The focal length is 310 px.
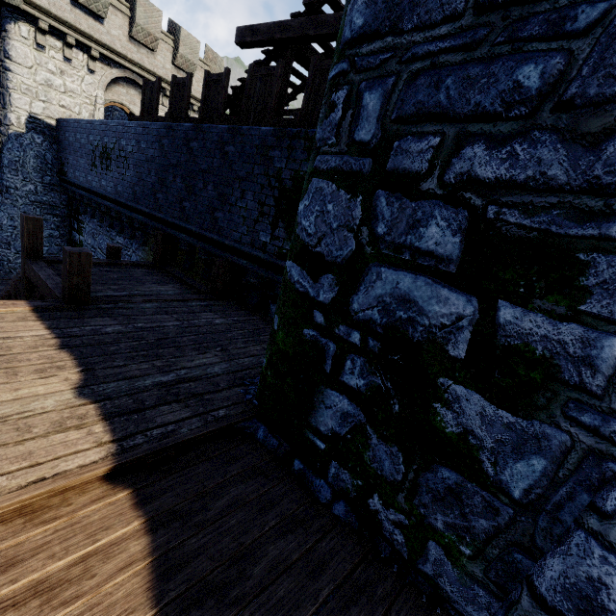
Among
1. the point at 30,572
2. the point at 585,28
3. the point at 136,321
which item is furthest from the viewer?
the point at 136,321

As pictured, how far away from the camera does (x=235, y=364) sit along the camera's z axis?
4.83m

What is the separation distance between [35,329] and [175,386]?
7.67 feet

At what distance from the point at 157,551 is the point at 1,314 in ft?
14.6

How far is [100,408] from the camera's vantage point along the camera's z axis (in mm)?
3270

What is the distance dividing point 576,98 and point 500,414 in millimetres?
1918

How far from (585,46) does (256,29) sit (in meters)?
8.62

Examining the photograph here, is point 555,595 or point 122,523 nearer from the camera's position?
point 555,595

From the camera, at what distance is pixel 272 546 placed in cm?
248

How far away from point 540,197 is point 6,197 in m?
19.8

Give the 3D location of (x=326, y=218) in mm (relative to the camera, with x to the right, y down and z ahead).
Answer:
(181, -859, 2973)

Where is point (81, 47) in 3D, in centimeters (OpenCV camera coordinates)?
(-1058, -1216, 1438)

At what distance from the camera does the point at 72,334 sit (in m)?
4.51

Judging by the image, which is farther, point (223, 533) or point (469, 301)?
point (223, 533)

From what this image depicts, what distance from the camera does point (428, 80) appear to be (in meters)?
2.27

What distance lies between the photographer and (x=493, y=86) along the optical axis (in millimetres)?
1997

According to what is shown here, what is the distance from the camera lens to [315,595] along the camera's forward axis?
7.30ft

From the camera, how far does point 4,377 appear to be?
335cm

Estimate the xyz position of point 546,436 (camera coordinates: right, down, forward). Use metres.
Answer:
(1.45, 0.78, 1.88)

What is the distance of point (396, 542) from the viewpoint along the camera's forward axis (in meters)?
2.60

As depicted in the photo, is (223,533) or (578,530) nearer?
(578,530)

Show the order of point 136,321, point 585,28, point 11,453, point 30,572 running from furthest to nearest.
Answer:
1. point 136,321
2. point 11,453
3. point 30,572
4. point 585,28

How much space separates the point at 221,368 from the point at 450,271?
140 inches
